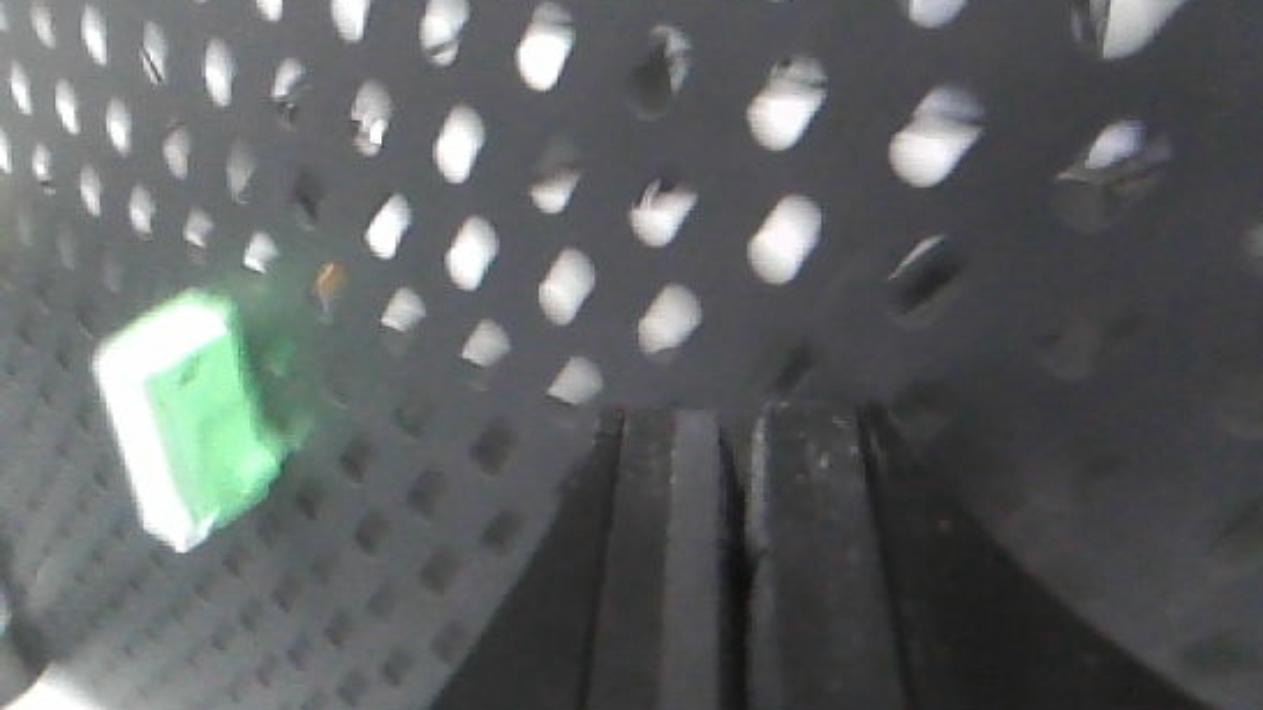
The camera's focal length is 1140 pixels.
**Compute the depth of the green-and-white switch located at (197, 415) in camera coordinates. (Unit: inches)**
7 inches

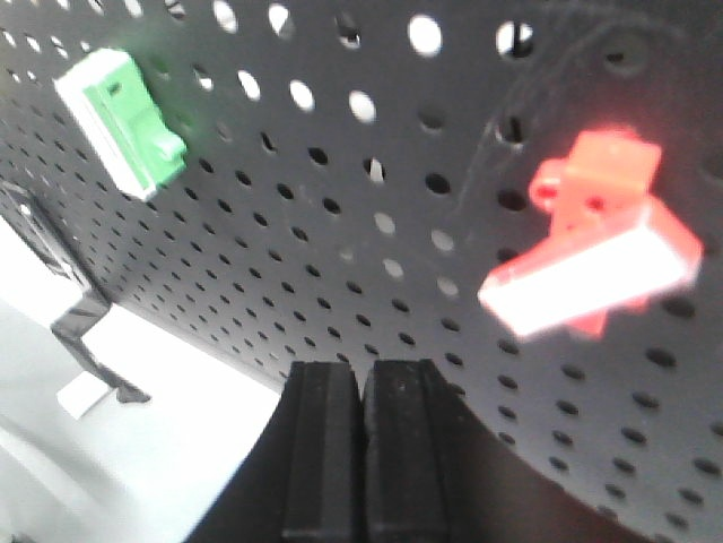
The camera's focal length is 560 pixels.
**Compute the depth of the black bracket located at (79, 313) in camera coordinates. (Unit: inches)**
15 inches

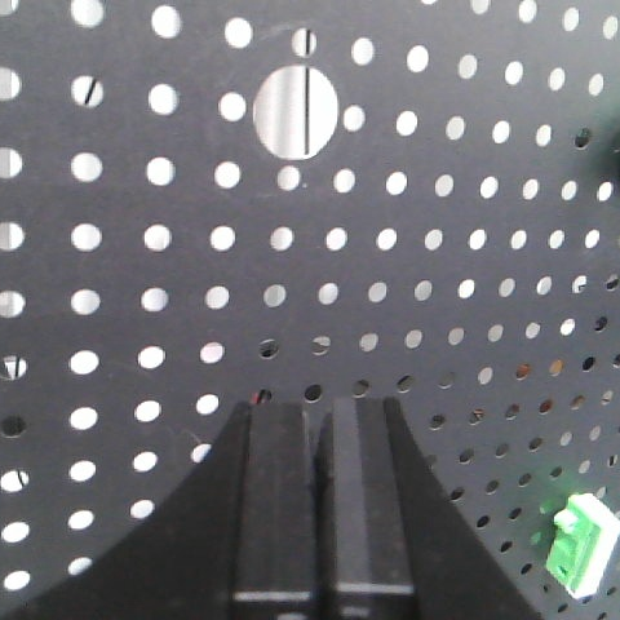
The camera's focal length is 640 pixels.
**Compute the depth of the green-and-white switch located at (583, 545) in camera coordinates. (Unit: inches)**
10 inches

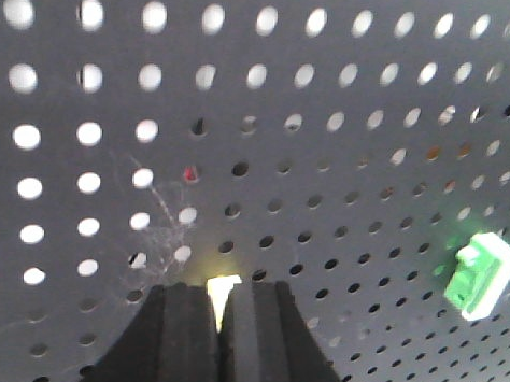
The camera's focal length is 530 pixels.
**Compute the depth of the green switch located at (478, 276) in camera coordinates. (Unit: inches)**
9 inches

